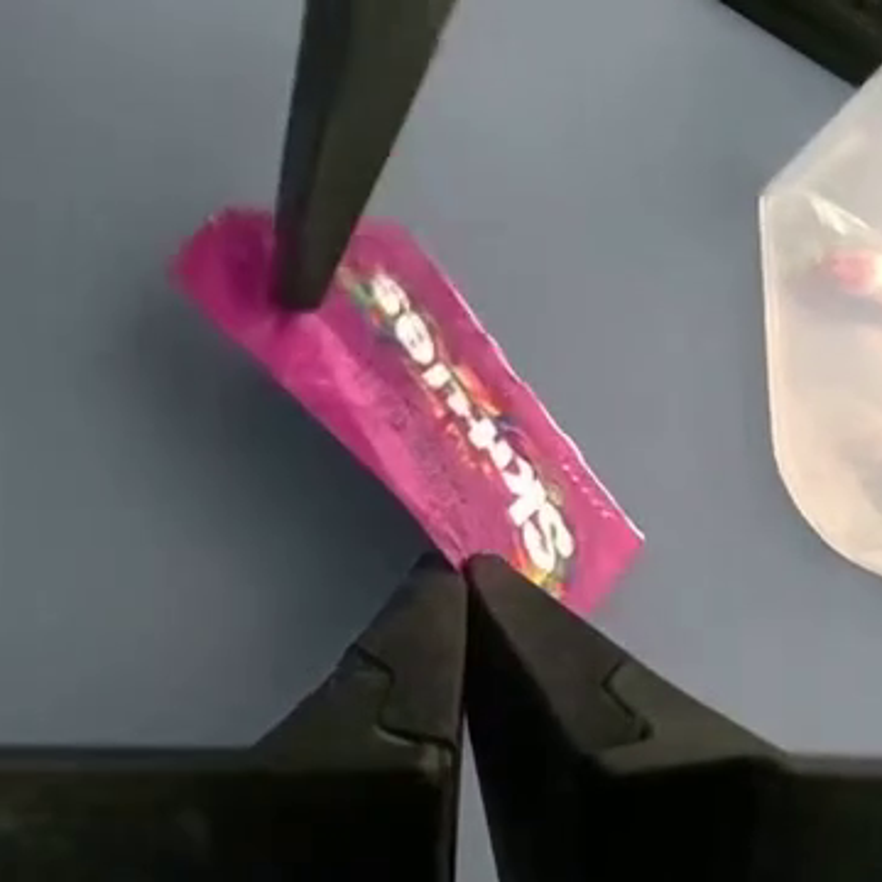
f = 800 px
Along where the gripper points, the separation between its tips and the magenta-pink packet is 0.6 inches.
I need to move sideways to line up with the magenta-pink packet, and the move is 0.5 inches to the left.
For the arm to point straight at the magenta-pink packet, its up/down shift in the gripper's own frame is 1.1 inches up.
